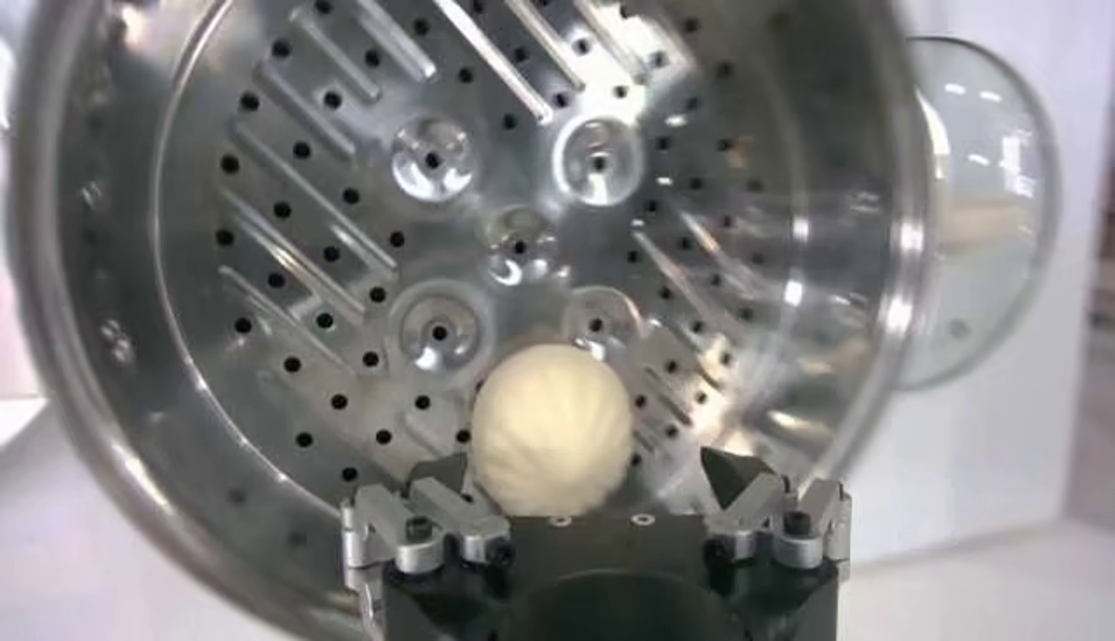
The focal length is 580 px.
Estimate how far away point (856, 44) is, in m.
0.21
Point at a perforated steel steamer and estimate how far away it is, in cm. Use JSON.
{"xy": [354, 194], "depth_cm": 23.5}
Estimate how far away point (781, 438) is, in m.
0.26
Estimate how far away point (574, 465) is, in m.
0.23
